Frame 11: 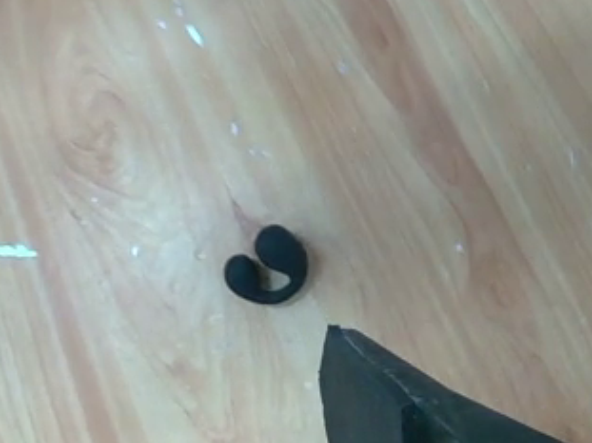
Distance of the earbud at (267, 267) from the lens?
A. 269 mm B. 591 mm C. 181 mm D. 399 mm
A
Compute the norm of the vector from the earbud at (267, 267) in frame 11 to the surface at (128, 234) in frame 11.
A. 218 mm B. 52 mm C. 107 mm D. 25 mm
B
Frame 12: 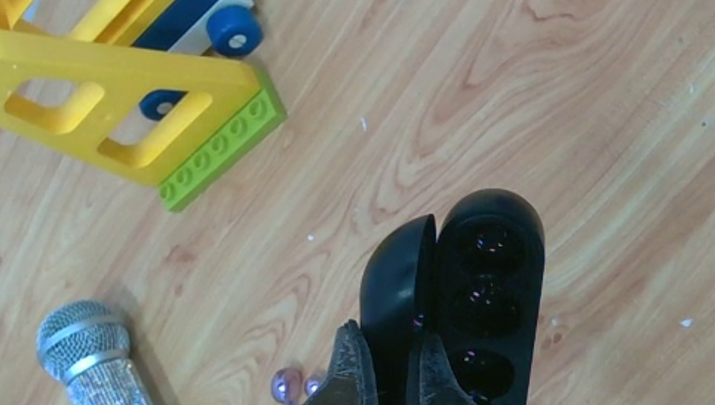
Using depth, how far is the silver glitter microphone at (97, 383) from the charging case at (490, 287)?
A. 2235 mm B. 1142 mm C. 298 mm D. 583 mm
C
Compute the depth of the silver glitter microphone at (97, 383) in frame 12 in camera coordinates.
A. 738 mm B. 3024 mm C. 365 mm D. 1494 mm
C
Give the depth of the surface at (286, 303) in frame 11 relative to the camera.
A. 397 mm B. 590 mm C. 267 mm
C
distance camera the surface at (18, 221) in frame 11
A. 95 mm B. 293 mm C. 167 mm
B
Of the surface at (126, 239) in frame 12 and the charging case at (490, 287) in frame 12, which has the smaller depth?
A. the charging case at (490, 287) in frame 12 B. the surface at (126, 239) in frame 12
A
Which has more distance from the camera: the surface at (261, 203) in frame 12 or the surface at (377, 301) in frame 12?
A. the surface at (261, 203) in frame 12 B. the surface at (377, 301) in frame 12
A
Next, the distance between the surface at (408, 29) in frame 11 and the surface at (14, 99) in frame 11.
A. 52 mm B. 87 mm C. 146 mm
C
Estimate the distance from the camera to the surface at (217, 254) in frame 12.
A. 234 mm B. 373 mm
B
